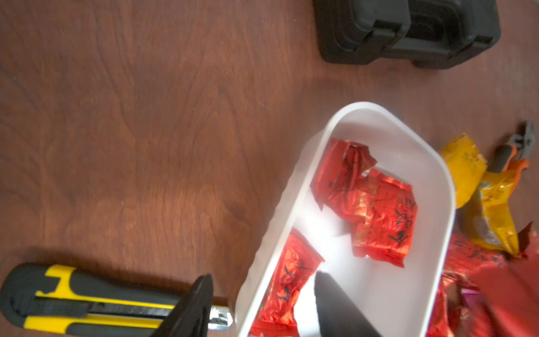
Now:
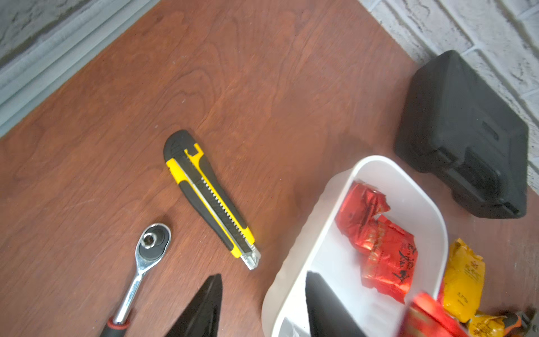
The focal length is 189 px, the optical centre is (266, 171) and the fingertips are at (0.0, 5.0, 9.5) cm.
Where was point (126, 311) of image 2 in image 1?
out of view
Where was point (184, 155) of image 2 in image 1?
[42, 299]
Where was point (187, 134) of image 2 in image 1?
[27, 268]
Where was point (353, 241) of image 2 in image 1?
[340, 212]
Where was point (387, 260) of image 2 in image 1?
[381, 222]
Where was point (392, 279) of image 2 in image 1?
[387, 243]
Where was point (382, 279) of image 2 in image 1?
[376, 245]
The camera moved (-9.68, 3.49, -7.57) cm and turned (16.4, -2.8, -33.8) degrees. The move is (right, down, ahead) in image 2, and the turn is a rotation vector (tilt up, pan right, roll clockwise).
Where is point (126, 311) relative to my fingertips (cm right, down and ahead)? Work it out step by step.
In image 1: out of view, so can't triangulate
Depth by eye ≈ 17.3 cm
Right of the camera ≈ -12.9 cm
Down from the camera ≈ 12.1 cm
Offset = (right, down, depth) − fingertips = (-12.9, 12.1, 17.3) − (0.0, 5.0, 9.5) = (-12.9, 7.1, 7.8) cm
Would closing now pinch that exact spot? no
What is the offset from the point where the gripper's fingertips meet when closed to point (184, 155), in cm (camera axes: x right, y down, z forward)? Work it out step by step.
In image 1: (42, 299)
Lens distortion: small
Corrected for the turn = (42, 299) rotated by (-16.4, 2.8, 33.8) degrees = (-15, 206)
Parallax in x = -15 − 184 = -199 px
Pixels from centre = -15 − 266 = -281 px
Depth = (focal length × move right − pixels from centre × move ahead) / parallax = (189 × (-9.68) − (-281) × (-7.57)) / (-199) = (-1829.52 − 2127.17) / (-199) = -3956.69 / (-199) = 19.9 cm
Right of the camera = (x − centre x) × depth / focal length = (184 − 266) × 19.9 / 189 = -8.6 cm
Down from the camera = (y − centre y) × depth / focal length = (155 − 171) × 19.9 / 189 = -1.7 cm
Offset = (right, down, depth) − fingertips = (-8.6, -1.7, 19.9) − (0.0, 5.0, 9.5) = (-8.6, -6.7, 10.4) cm
Would closing now pinch that exact spot? no
